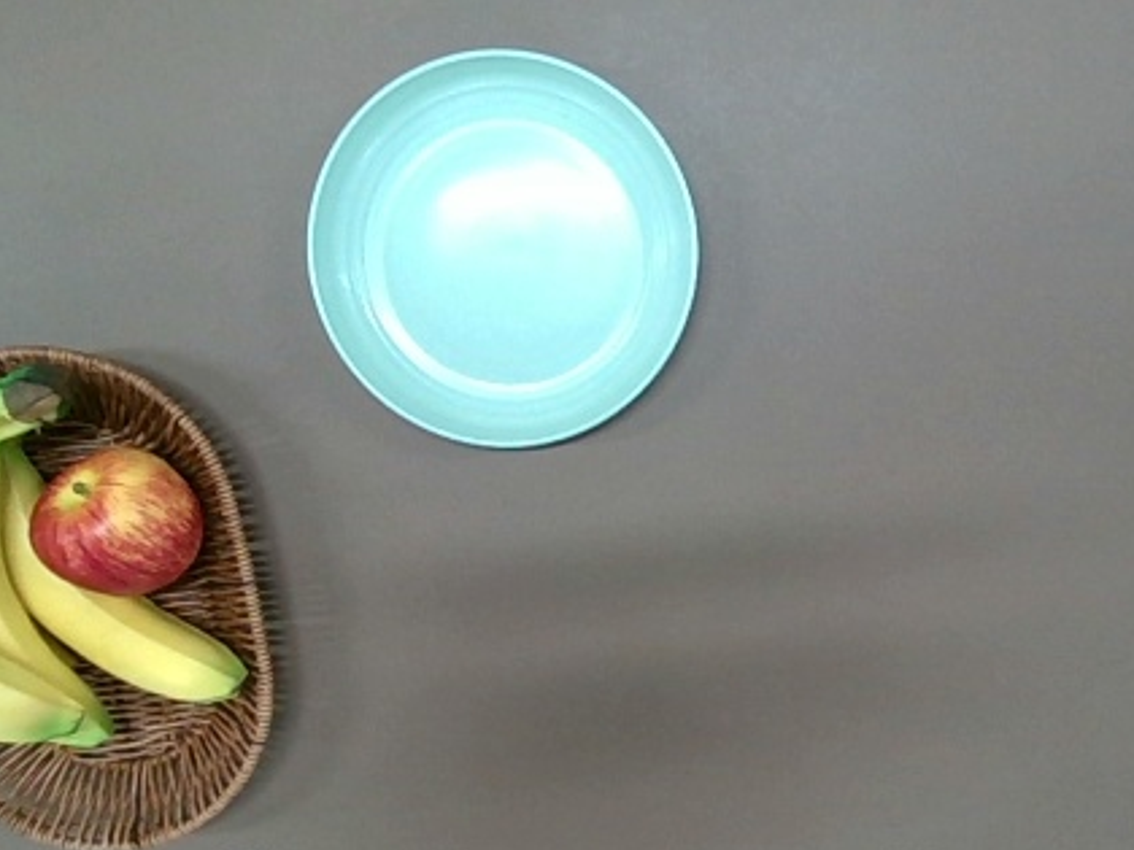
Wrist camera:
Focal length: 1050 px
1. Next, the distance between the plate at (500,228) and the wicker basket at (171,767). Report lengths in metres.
0.353 metres
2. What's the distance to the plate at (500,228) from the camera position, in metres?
0.544 metres
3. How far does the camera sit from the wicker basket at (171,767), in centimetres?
58.7 centimetres
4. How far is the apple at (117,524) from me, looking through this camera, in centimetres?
50.8 centimetres
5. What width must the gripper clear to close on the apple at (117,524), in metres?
0.077 metres
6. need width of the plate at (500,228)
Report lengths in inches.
7.8 inches
